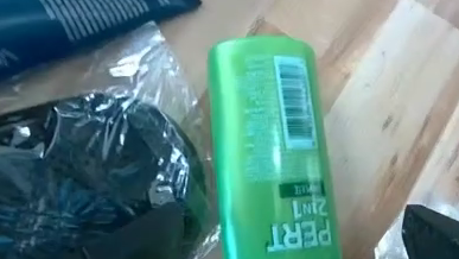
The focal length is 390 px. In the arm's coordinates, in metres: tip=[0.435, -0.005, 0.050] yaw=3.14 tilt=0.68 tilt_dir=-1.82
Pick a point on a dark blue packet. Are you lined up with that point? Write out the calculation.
Dark blue packet: pixel (31, 8)
Where the gripper would land if lowered straight down: (289, 228)
Error right in the picture ≈ -0.082 m
Error up in the picture ≈ 0.068 m
Picture right, in the arm's axes = (cos(yaw), sin(yaw)) = (cos(3.14), sin(3.14)) = (-1.000, 0.002)
Picture up, in the arm's axes = (-sin(yaw), cos(yaw)) = (-0.002, -1.000)
Move = error right × picture right + error up × picture up = -0.082 × (-1.000, 0.002) + 0.068 × (-0.002, -1.000) = (0.082, -0.068) m
Target = tip + move = (0.435, -0.005) + (0.082, -0.068) = (0.517, -0.073) m
Length of the move = √(0.082² + (-0.068)²) = 0.107 m
Lined up (within 0.02 m)? 0.107 ≥ 0.02, so no
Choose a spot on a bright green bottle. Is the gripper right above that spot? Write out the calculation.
Bright green bottle: pixel (273, 185)
Where the gripper would land if lowered straight down: (289, 228)
Error right in the picture ≈ -0.005 m
Error up in the picture ≈ 0.013 m
Picture right, in the arm's axes = (cos(yaw), sin(yaw)) = (cos(3.14), sin(3.14)) = (-1.000, 0.002)
Picture up, in the arm's axes = (-sin(yaw), cos(yaw)) = (-0.002, -1.000)
Move = error right × picture right + error up × picture up = -0.005 × (-1.000, 0.002) + 0.013 × (-0.002, -1.000) = (0.005, -0.013) m
Target = tip + move = (0.435, -0.005) + (0.005, -0.013) = (0.440, -0.018) m
Length of the move = √(0.005² + (-0.013)²) = 0.014 m
Lined up (within 0.02 m)? 0.014 < 0.02, so yes
